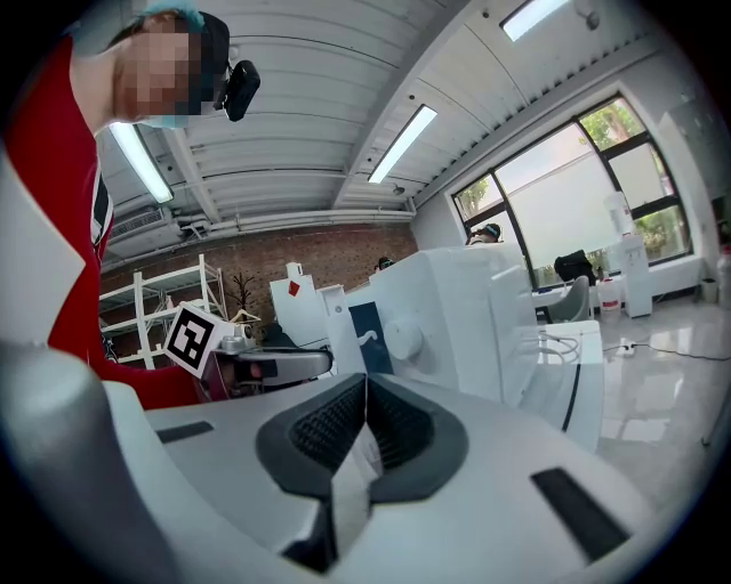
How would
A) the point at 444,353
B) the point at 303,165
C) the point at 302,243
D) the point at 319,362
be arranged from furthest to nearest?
the point at 302,243 → the point at 303,165 → the point at 319,362 → the point at 444,353

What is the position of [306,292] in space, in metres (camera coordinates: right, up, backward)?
(-0.729, -0.032, -2.050)

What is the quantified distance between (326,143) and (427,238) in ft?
8.591

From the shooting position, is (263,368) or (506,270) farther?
(506,270)

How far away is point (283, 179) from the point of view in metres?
1.987

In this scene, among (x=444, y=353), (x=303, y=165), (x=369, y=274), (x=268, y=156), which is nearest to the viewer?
(x=444, y=353)

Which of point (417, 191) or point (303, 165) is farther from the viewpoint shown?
point (417, 191)

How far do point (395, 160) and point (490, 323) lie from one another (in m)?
2.241

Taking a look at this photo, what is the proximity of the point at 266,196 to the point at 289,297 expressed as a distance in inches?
62.39

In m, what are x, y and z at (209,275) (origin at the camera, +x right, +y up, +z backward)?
(-2.093, 0.195, -1.838)

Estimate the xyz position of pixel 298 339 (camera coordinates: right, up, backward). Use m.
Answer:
(-0.796, -0.584, -1.921)

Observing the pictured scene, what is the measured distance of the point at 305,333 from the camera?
6.437ft

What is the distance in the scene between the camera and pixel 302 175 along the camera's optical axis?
5.693ft

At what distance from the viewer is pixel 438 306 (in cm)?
12.6

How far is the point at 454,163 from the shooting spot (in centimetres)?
239.0

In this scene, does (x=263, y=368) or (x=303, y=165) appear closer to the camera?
(x=263, y=368)

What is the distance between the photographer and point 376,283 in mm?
198

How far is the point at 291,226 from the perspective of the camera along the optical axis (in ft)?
8.269

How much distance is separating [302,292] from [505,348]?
2.093 metres

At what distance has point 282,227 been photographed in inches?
96.66

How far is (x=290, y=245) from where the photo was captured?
2641 mm

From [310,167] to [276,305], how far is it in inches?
71.80

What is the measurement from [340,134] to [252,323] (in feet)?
8.844
